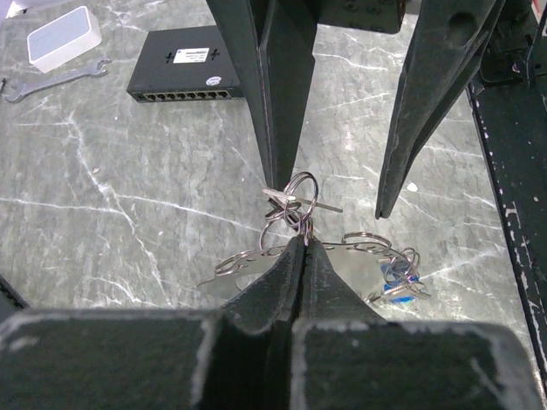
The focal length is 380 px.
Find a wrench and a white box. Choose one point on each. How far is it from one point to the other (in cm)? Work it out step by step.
Wrench: at (94, 70), depth ≈ 53.5 cm
White box: at (69, 35), depth ≈ 55.2 cm
Offset across the image ≈ 7.5 cm
Depth offset = 55.2 − 53.5 = 1.7 cm
Total distance = √(offset across the image² + depth offset²) = √(7.5² + 1.7²) = 7.7 cm
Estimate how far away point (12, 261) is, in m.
0.44
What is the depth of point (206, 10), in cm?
53.7
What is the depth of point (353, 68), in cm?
44.1
